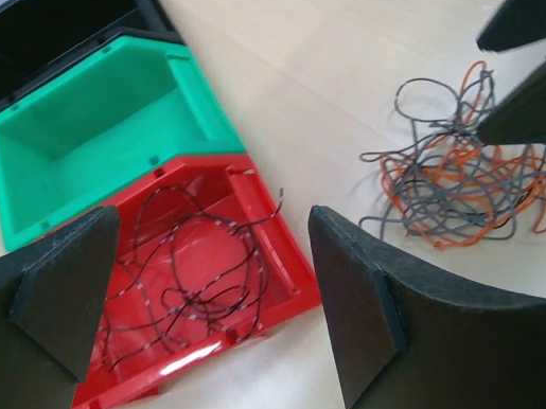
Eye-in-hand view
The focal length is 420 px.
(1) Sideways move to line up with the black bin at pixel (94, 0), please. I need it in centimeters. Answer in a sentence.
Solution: It's 12.8 cm to the left.
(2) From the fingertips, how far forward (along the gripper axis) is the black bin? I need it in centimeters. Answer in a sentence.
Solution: That'd be 31.1 cm.
